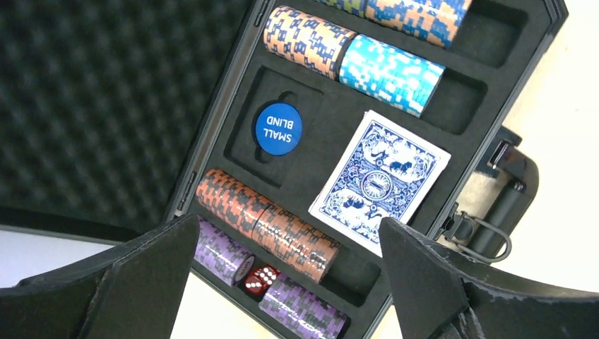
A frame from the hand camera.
> Would a 30cm advance of the TCP along its approach vector fall short of the blue SMALL BLIND button? (yes/no)
No.
> Is the gripper lined up with the blue SMALL BLIND button to within 2.9cm? (yes/no)
No.
> Which way is the blue-backed card deck from the gripper, left or right?
Right.
> depth of the blue-backed card deck
About 22.0cm.
